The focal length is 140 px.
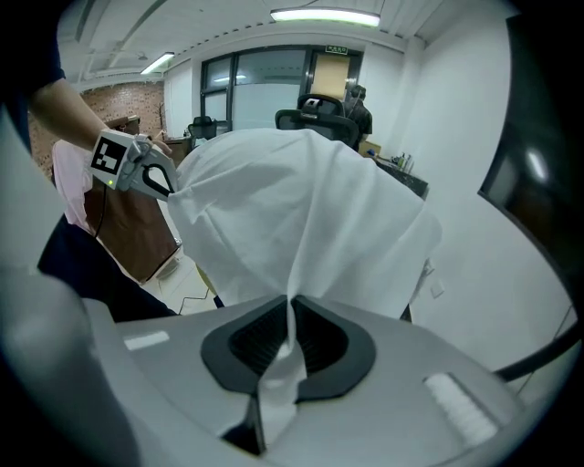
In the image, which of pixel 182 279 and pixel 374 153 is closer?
pixel 182 279

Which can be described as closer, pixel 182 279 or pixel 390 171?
pixel 182 279

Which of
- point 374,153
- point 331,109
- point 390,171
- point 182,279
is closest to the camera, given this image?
point 331,109

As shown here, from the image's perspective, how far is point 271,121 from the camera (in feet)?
7.790

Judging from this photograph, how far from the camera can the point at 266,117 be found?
7.651 ft

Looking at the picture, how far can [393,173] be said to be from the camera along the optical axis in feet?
3.253

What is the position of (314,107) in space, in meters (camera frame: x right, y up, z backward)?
(0.107, 0.625, -0.568)

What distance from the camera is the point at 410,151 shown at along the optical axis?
4.149 feet

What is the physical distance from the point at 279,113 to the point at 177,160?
241.4 cm

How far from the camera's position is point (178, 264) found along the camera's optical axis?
934 millimetres

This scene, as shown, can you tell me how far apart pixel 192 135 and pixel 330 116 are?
2.486 m

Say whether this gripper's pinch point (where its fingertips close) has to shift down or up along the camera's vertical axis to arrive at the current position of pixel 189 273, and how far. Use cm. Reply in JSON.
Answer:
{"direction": "down", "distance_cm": 30.1}

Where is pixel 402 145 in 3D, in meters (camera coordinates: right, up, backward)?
(1.519, 1.156, -1.438)

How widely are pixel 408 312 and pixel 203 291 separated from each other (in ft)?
5.075

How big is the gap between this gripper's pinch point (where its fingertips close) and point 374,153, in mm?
2148

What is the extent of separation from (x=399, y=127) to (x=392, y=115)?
0.625ft

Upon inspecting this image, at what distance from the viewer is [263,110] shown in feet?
7.427

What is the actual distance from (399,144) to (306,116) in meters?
1.836

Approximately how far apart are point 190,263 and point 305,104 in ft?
4.536

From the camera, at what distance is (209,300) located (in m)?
0.801

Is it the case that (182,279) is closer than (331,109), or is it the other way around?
(331,109)

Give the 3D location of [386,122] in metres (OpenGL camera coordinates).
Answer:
(1.325, 1.513, -1.448)

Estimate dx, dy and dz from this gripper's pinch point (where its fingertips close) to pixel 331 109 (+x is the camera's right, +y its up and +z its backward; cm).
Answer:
(22.2, 72.4, -51.4)

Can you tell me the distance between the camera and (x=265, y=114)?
2.307 m

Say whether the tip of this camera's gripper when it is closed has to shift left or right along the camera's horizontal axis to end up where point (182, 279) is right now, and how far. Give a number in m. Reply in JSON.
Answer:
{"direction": "left", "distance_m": 0.853}

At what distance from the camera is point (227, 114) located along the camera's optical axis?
2409mm

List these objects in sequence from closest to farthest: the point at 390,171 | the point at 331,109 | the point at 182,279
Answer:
the point at 331,109
the point at 182,279
the point at 390,171
